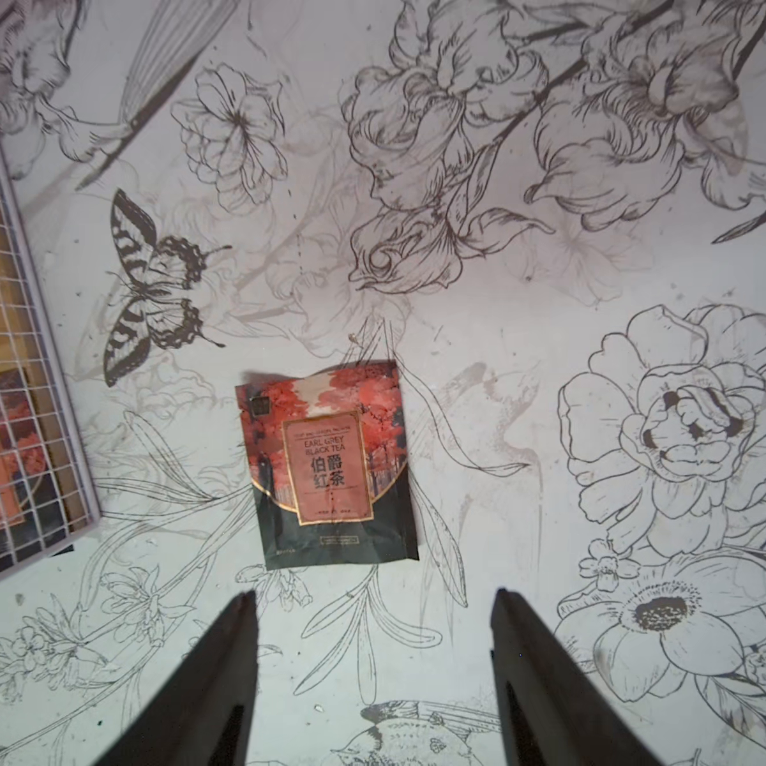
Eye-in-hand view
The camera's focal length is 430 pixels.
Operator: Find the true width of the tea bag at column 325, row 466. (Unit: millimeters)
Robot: 77
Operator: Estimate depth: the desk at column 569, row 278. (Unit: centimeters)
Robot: 19.5
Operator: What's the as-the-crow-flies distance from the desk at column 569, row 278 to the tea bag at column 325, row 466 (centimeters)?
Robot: 13.9
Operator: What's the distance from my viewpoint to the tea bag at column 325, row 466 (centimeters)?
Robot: 20.7
